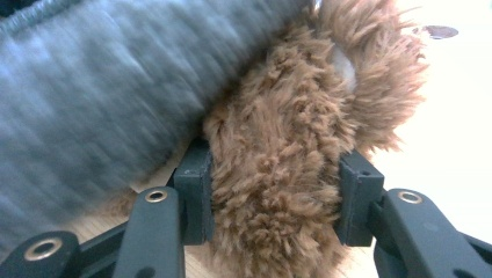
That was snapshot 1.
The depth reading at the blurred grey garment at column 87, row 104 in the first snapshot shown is 9cm.
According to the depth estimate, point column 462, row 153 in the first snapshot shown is 17cm from the camera.
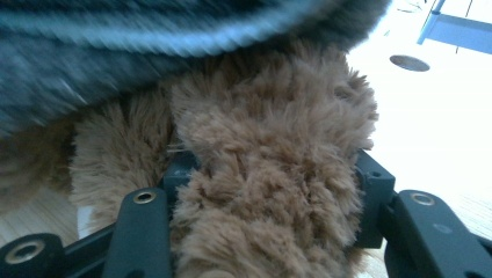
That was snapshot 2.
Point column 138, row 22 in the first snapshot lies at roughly 9cm from the camera.
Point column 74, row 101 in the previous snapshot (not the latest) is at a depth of 9cm.
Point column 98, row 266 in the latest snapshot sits 6cm from the camera.
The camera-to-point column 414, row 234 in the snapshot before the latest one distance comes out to 5cm.
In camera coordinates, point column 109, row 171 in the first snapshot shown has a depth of 10cm.
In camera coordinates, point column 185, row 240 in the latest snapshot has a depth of 7cm.
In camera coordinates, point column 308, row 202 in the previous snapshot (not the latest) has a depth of 8cm.
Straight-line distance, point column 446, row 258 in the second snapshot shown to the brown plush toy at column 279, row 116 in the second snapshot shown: 5cm.
